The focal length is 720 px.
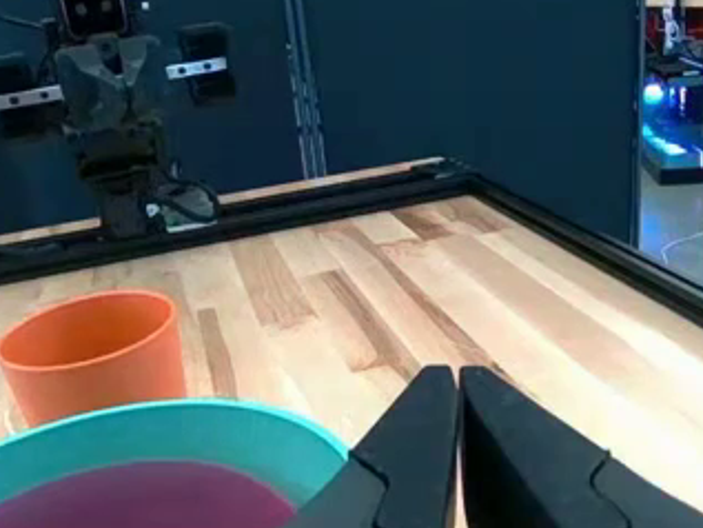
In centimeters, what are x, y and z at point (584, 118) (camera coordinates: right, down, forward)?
(56.7, -35.2, 172.1)

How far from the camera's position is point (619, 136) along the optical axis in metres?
1.753

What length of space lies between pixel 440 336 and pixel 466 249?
165mm

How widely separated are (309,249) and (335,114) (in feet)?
3.207

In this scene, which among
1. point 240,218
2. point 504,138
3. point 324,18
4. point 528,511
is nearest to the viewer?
point 528,511

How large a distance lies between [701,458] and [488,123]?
55.66 inches

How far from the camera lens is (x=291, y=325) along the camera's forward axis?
1.797 ft

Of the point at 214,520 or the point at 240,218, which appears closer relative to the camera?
the point at 214,520

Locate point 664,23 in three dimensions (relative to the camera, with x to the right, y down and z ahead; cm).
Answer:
(154.3, -118.5, 346.5)

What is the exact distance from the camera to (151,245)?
740 millimetres

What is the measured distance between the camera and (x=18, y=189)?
4.980ft

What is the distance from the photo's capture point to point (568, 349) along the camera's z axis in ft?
1.505

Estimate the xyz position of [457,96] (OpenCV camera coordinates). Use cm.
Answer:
(24.7, -38.4, 165.0)

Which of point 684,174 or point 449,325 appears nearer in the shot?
point 449,325

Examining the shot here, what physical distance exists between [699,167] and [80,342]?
3.478 metres

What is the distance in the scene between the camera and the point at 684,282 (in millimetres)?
488

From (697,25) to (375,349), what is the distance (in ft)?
11.805

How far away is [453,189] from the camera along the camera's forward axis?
817 millimetres

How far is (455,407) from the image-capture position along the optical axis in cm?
8.8

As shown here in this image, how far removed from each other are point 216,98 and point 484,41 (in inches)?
45.95

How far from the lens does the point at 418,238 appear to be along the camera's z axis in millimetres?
696

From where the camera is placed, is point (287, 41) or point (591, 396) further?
point (287, 41)

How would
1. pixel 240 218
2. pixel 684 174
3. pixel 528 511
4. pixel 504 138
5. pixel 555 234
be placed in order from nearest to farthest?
pixel 528 511 < pixel 555 234 < pixel 240 218 < pixel 504 138 < pixel 684 174
